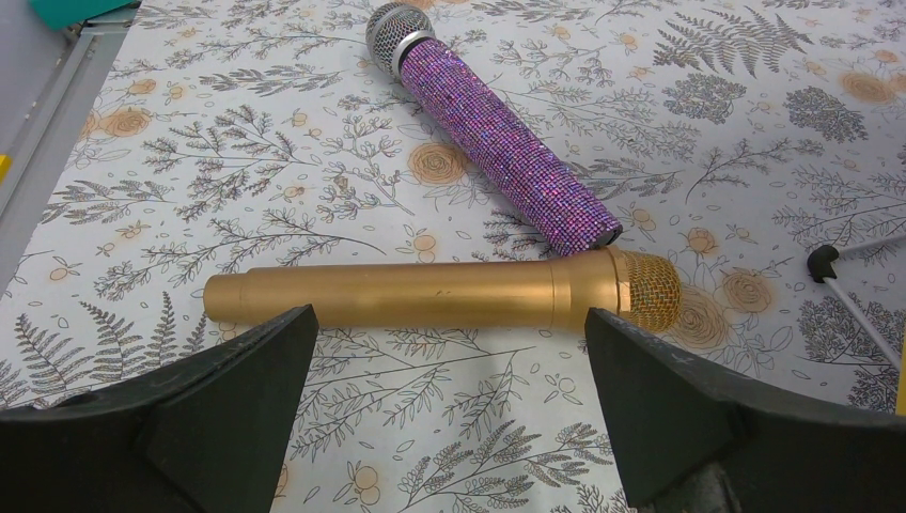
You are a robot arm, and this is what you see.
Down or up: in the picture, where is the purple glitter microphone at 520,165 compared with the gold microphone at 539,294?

up

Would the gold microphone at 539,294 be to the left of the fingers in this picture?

No.

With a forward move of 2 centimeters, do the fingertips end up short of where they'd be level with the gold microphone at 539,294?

Yes.

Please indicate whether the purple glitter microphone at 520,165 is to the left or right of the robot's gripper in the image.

right

